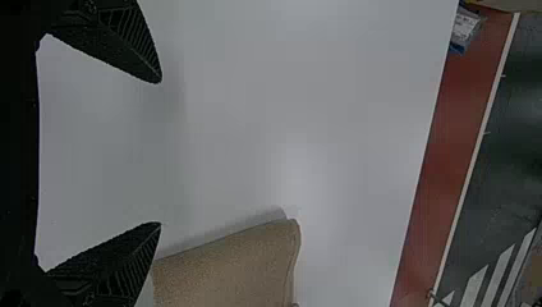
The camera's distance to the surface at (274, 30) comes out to 27.0 cm.
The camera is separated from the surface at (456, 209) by 270.5 cm.
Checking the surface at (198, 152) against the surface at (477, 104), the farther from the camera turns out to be the surface at (477, 104).
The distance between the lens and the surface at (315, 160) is 35.2 cm.
